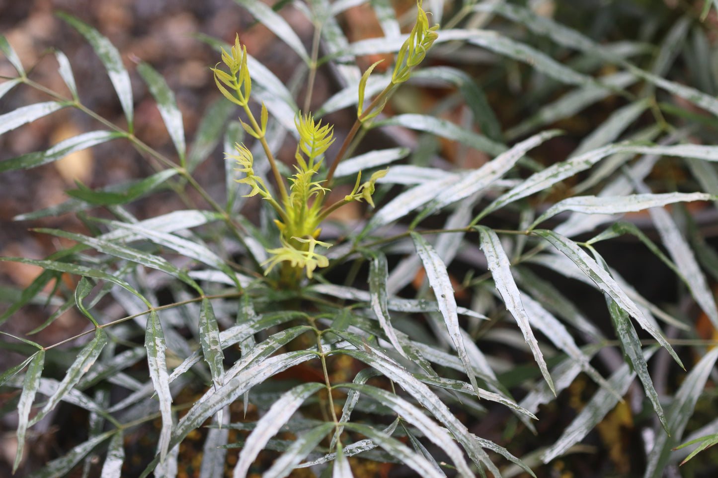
- Before I go further, how long is the narrow green leaflet located at (619, 204)?
- That's around 0.100 m.
